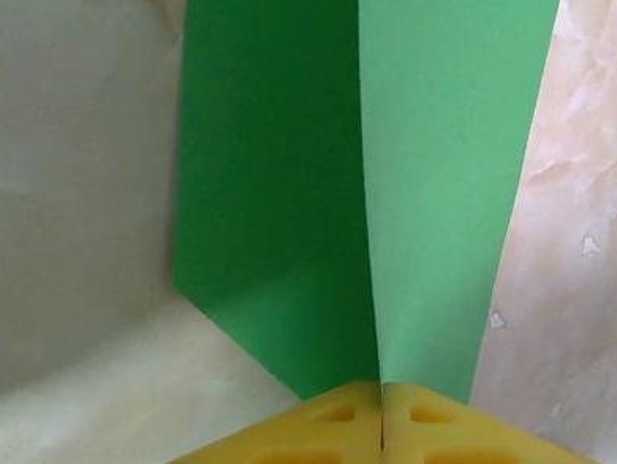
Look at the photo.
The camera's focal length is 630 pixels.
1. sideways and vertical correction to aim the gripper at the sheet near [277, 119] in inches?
0.5 in to the left, 1.8 in up
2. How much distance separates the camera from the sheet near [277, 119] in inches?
Roughly 3.2 in
